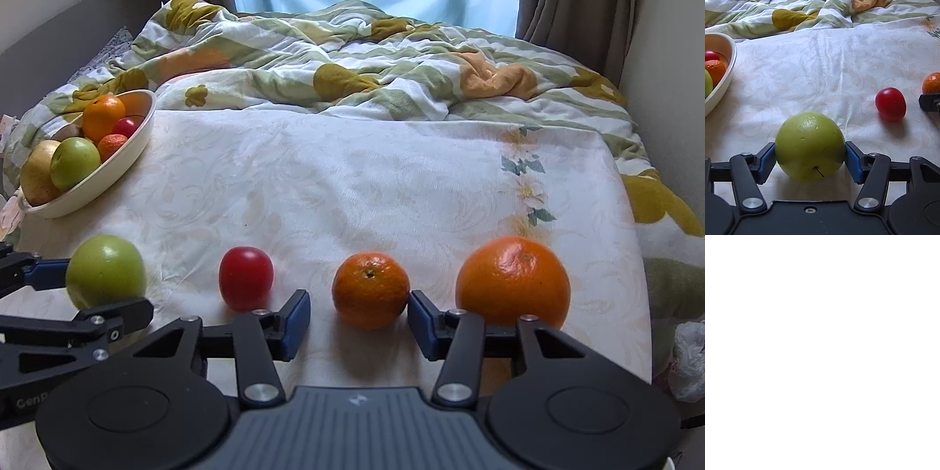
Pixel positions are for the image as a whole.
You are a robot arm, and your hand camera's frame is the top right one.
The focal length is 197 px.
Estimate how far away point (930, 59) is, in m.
0.233
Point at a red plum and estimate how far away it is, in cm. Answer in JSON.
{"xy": [890, 104], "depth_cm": 17.1}
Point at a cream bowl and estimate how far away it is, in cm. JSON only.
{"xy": [726, 82], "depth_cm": 20.2}
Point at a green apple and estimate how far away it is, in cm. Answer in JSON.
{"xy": [809, 145], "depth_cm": 11.8}
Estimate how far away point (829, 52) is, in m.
0.252
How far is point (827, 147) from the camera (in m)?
0.119
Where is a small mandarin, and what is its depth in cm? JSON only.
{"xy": [936, 82], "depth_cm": 17.3}
